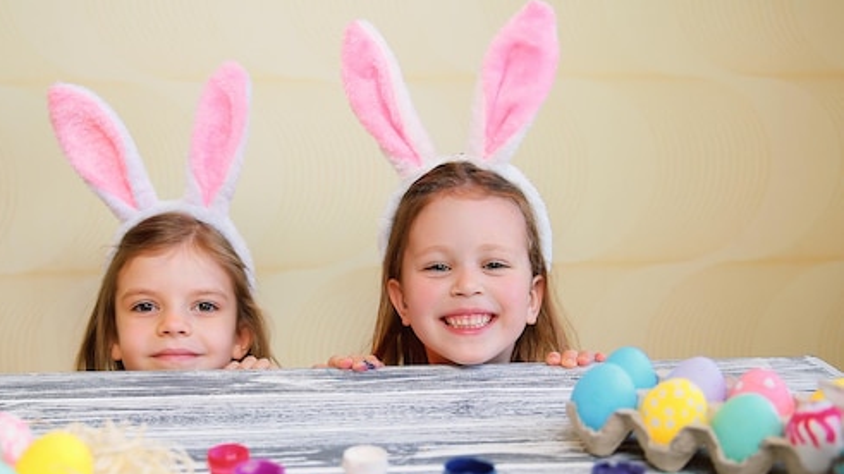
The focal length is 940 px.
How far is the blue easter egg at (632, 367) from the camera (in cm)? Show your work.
Endpoints: (615, 349), (655, 385)
True span ~ 5.8 cm
Apparent span = sqrt((655 - 615)**2 + (385 - 349)**2) = 54 px
Depth = focal length * true span / apparent span = 940 * 5.8 / 54 = 101.0 cm
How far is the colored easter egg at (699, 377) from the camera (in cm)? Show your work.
Endpoints: (675, 366), (726, 397)
True span ~ 6.2 cm
Apparent span = sqrt((726 - 675)**2 + (397 - 366)**2) = 60 px
Depth = focal length * true span / apparent span = 940 * 6.2 / 60 = 97.1 cm
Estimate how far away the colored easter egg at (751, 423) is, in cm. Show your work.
Endpoints: (718, 445), (773, 405)
True span ~ 6.1 cm
Apparent span = sqrt((773 - 718)**2 + (445 - 405)**2) = 68 px
Depth = focal length * true span / apparent span = 940 * 6.1 / 68 = 84.3 cm
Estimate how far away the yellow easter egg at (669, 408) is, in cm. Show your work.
Endpoints: (643, 425), (703, 392)
True span ~ 6.5 cm
Apparent span = sqrt((703 - 643)**2 + (425 - 392)**2) = 68 px
Depth = focal length * true span / apparent span = 940 * 6.5 / 68 = 89.9 cm
